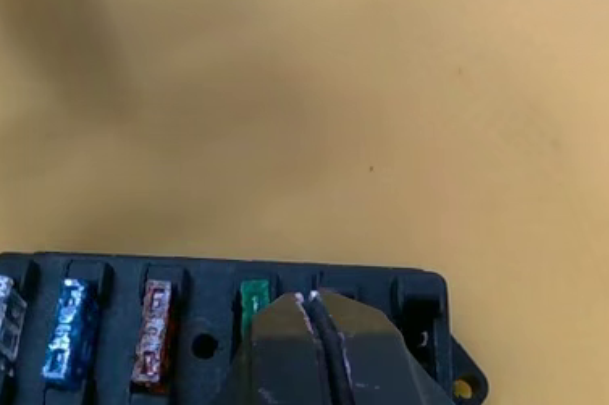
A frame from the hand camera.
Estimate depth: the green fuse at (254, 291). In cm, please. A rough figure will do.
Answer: 13
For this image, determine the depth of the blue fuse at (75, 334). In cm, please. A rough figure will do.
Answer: 12
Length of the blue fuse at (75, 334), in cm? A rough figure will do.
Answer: 2
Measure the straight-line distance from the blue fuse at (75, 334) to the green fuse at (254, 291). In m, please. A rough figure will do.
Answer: 0.04
